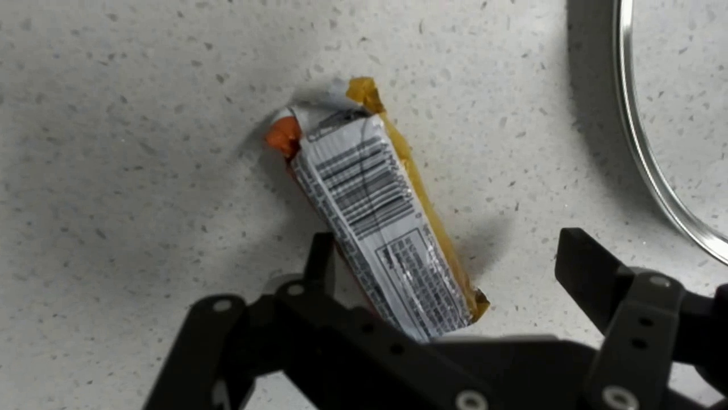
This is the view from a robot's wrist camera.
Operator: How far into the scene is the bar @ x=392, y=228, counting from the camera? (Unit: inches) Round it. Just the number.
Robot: 6
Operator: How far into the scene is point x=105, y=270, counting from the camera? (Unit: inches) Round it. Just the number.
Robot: 7
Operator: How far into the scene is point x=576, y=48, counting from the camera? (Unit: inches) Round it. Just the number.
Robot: 6
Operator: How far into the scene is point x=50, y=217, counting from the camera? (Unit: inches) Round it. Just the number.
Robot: 7
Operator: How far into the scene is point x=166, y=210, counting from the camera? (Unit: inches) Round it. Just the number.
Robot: 7
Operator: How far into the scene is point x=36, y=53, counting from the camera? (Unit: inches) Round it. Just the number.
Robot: 6
